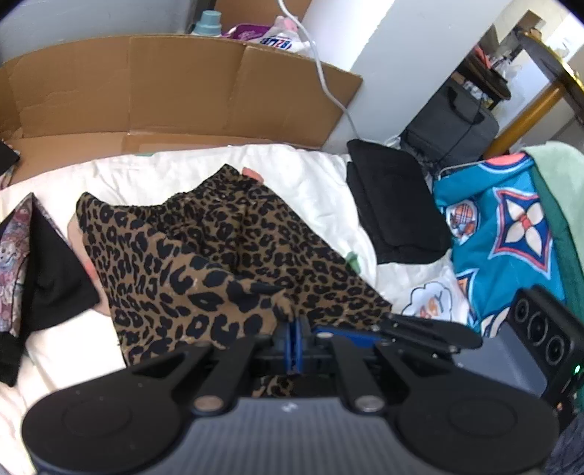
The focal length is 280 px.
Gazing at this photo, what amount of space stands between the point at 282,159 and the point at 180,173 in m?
0.21

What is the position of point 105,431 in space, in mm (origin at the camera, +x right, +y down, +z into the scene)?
(-45, 45, 41)

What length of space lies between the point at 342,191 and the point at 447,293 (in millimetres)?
352

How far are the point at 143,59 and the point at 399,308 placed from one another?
0.69m

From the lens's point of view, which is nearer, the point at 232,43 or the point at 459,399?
the point at 459,399

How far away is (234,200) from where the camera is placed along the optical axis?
460 mm

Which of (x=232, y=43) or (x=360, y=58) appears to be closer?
(x=232, y=43)

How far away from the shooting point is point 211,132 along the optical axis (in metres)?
0.57

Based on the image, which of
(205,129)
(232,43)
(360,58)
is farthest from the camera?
(205,129)

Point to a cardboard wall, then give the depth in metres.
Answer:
[181,89], 0.459 metres

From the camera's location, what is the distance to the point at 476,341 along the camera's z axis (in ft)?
0.53

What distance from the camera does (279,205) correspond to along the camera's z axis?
18.89 inches

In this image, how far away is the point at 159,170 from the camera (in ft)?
1.50

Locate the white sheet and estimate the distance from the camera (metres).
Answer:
[310,175], 0.572 metres

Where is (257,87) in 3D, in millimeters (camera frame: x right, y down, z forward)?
(-69, -305, 489)

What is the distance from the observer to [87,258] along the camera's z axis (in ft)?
1.09

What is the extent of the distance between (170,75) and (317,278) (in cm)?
47.7

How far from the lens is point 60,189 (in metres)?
0.36

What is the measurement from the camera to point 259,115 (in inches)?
21.78
